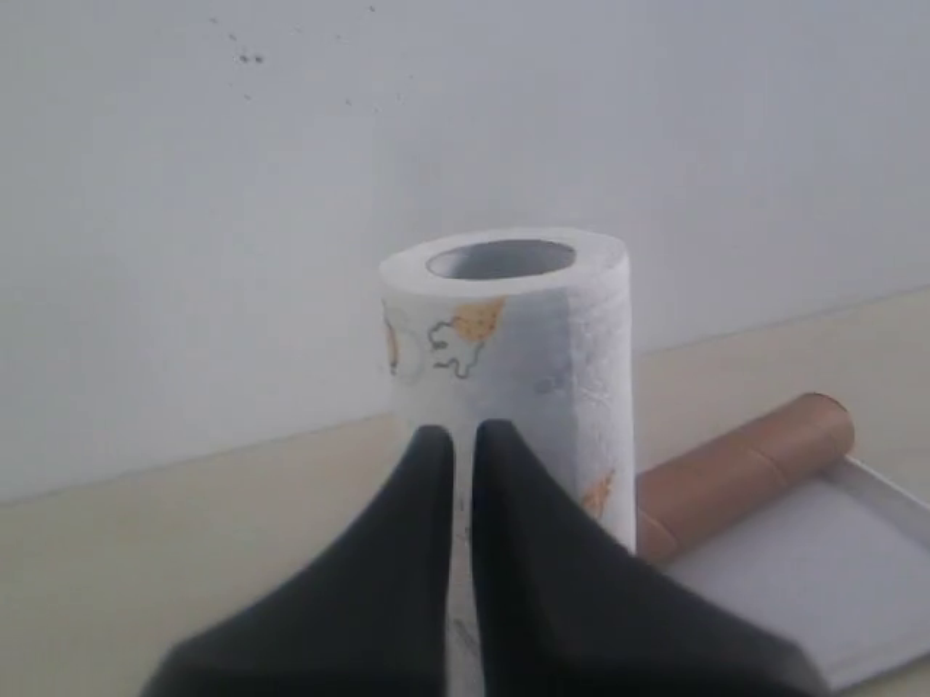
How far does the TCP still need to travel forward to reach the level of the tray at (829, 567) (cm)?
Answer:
24.4 cm.
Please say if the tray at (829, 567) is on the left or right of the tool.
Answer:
Right.
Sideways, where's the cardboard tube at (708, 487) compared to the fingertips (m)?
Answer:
Right: 0.151 m.
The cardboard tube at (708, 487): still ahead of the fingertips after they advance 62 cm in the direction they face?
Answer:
No.
